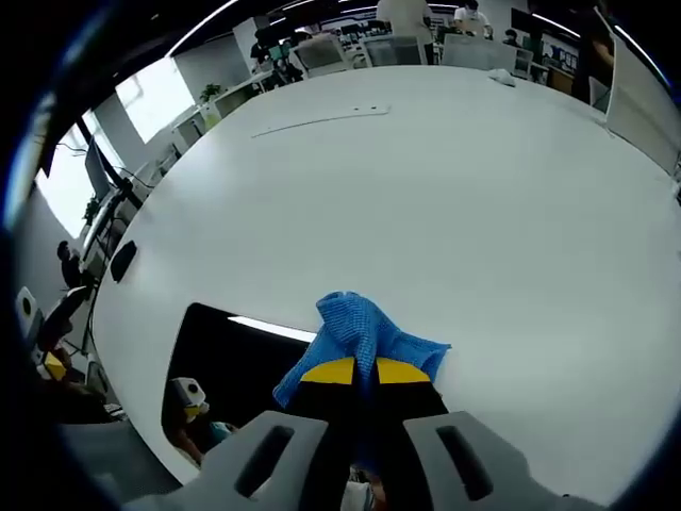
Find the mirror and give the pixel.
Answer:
(229,362)

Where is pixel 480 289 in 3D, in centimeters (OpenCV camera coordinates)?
(9.2, 2.1, 14.0)

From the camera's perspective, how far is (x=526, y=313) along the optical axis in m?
0.121

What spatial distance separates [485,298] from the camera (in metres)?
0.136

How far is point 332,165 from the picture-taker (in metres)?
0.262

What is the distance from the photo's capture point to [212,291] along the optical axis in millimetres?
194

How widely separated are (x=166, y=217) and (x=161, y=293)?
213 mm

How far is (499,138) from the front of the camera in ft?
0.788

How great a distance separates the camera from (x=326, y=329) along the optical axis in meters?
0.116

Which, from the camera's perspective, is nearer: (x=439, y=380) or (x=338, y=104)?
(x=439, y=380)

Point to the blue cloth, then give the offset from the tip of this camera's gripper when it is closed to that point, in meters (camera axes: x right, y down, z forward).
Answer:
(356, 332), offset (-0.009, -0.020, -0.024)

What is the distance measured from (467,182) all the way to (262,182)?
25.9cm

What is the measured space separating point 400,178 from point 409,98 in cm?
30.1

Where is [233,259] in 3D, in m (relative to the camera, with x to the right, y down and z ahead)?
(-0.123, 0.000, 0.211)

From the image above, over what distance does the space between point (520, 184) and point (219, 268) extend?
0.340 m

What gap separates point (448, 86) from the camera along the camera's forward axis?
0.410m

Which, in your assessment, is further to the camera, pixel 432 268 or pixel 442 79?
pixel 442 79

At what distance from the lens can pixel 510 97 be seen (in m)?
0.346

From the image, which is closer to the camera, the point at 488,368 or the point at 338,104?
the point at 488,368
